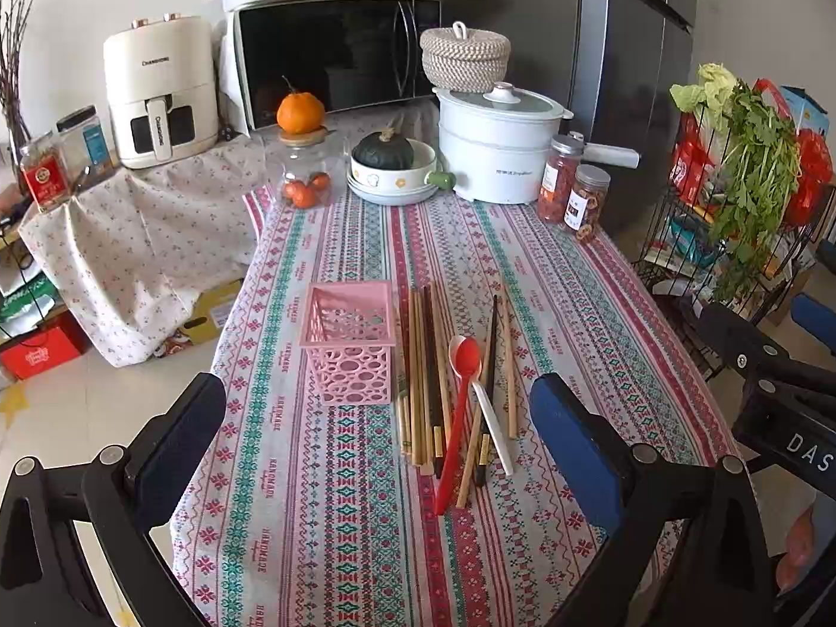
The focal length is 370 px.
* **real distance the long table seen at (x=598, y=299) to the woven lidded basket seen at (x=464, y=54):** 17.5 inches.
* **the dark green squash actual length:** 4.2 inches.
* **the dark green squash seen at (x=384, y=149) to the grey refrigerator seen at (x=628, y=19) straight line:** 26.7 inches.
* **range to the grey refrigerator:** 21.1 inches.
